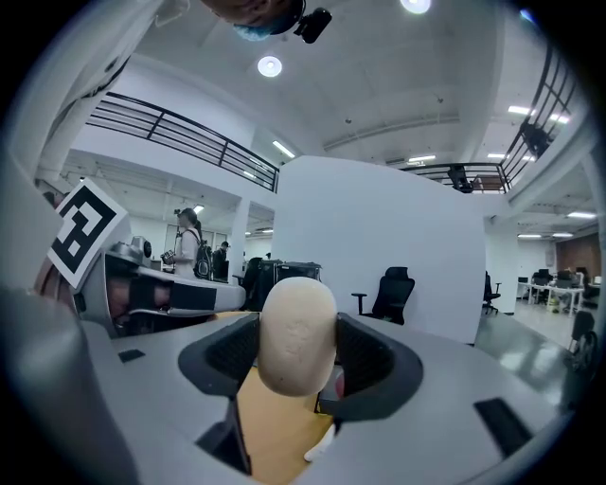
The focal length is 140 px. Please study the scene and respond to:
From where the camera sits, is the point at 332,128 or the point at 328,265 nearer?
the point at 328,265

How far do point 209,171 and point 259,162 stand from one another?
140.5cm

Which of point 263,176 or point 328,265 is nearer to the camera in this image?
point 328,265

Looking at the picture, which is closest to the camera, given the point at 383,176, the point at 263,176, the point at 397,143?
the point at 383,176

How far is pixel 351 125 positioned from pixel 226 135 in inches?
156.20

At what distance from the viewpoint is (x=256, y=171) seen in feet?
10.577

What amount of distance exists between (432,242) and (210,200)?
4.188 metres

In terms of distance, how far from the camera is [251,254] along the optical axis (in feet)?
21.264

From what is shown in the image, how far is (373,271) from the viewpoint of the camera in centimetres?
190.1

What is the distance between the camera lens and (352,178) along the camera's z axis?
2.240 meters

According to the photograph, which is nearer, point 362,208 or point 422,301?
point 422,301

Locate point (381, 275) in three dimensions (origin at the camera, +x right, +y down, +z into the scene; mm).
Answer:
(1097, 438, 1833)

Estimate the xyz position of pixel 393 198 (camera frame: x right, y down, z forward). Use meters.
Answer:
(1.334, -0.668, 1.847)

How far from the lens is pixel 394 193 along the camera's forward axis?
6.050ft

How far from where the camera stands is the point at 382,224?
1.911 meters

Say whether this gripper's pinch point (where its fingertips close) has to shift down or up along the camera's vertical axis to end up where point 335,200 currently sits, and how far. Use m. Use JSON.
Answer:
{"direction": "up", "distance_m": 0.804}

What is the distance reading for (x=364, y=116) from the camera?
3471mm

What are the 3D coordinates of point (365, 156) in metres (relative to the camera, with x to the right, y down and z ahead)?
(2.635, -3.631, 5.140)

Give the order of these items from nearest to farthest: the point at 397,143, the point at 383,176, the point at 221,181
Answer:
the point at 383,176 < the point at 221,181 < the point at 397,143

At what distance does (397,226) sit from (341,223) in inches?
33.52

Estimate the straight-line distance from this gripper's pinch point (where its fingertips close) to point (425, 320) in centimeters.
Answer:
226.1

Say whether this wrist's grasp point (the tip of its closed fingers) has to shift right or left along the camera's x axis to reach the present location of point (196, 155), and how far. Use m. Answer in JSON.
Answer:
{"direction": "left", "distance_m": 1.958}

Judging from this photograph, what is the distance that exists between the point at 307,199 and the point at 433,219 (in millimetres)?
2123

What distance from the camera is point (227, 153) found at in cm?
252.5

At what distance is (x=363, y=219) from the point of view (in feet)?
6.814

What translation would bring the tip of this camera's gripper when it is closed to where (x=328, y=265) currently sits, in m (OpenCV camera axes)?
(0.423, 0.305, 2.196)

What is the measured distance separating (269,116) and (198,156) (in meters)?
2.252
